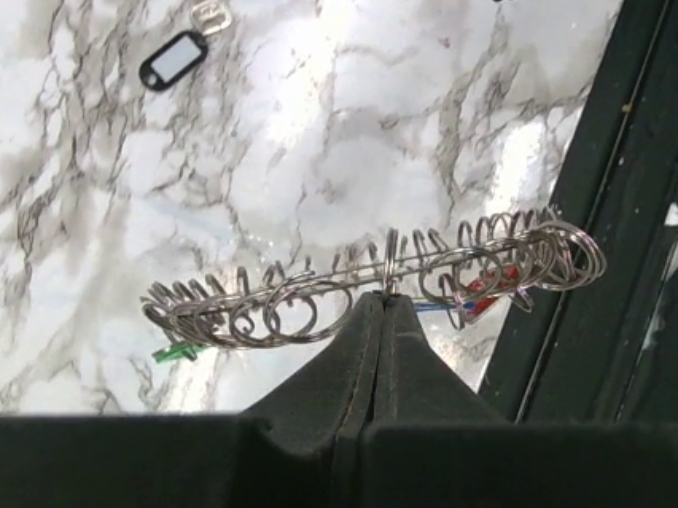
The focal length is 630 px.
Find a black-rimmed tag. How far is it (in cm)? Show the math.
Location: (183, 51)
Endpoints: (143, 85), (203, 37)
Apparent span = √((203 - 143)² + (85 - 37)²) = 77 px
True span ≈ 4.9 cm
Distance from the camera = focal length · true span / apparent span = 630 · 4.9 / 77 = 40.1 cm
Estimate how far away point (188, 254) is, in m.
0.40
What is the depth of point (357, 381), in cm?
9.1
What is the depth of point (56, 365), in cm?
38.3
